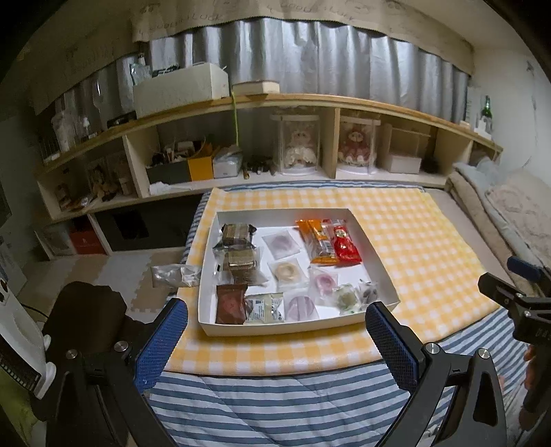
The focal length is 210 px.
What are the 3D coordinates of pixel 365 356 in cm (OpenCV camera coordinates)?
(13.3, 17.7, 26.8)

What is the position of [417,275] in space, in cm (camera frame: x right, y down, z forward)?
(33.7, 8.7, 42.5)

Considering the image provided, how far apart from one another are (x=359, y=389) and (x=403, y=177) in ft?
2.85

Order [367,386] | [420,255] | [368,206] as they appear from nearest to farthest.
1. [367,386]
2. [420,255]
3. [368,206]

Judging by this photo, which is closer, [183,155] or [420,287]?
[420,287]

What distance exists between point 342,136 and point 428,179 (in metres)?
0.48

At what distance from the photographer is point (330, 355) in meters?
0.27

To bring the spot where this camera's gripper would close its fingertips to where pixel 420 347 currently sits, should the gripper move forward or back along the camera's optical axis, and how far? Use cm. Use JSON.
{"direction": "back", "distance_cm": 6.7}

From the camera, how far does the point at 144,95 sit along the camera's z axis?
441mm

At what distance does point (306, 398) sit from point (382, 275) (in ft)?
0.87

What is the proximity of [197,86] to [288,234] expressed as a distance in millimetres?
503

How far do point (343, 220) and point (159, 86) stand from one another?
0.67m

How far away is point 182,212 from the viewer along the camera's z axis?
751mm

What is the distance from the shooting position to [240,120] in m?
0.80

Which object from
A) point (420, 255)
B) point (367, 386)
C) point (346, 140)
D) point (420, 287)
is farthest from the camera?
point (346, 140)

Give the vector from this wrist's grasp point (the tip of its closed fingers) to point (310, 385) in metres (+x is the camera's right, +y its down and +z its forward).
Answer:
(0.047, 0.169, 0.114)

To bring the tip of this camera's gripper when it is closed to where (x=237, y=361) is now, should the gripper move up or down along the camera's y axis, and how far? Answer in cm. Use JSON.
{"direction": "down", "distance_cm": 14.2}

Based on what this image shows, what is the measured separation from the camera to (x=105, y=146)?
637mm

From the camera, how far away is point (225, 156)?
0.73m

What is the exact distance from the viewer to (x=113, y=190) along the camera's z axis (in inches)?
27.59

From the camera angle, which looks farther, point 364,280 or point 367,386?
point 364,280

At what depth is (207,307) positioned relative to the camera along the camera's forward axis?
34.2 centimetres

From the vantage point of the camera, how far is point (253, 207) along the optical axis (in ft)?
1.95

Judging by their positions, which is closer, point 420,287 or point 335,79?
point 420,287

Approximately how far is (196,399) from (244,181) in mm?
653

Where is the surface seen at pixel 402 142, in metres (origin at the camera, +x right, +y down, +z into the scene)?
(0.592, -0.459, 0.801)

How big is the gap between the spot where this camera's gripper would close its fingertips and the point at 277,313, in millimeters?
217
